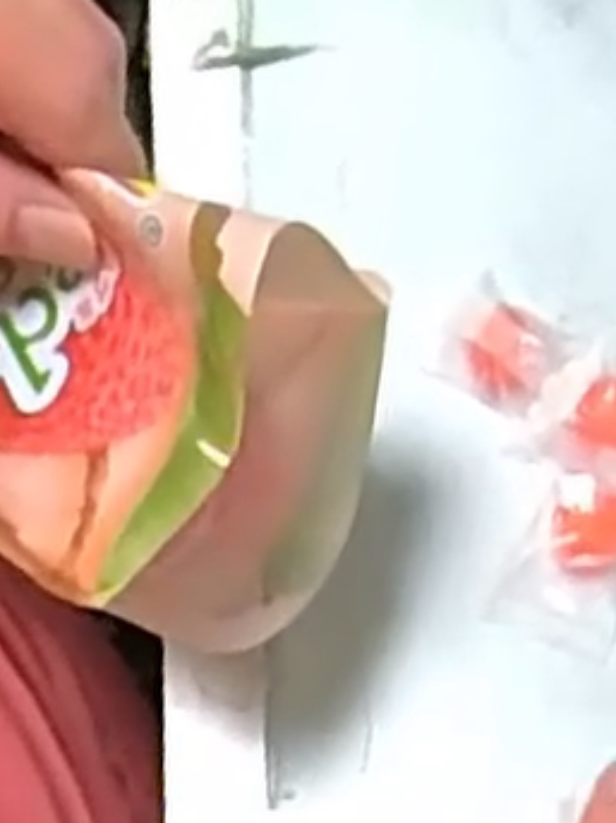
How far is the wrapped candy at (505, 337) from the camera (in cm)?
42.3
